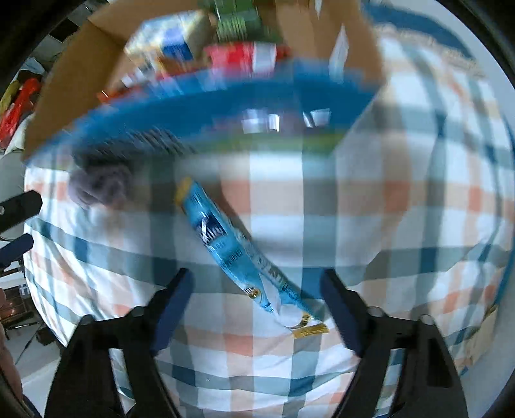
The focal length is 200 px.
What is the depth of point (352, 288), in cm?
14.7
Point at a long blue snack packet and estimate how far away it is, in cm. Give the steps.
Pixel: (240, 260)
Edge pixels: (231, 279), (260, 251)
Span in the image = √((260 - 231)² + (279 - 251)²) = 40 px
Real span ≈ 3.0 cm
Depth = focal length × real span / span in the image = 200 × 3.0 / 40 = 15.0 cm
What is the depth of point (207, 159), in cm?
15.5
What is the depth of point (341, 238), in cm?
14.4
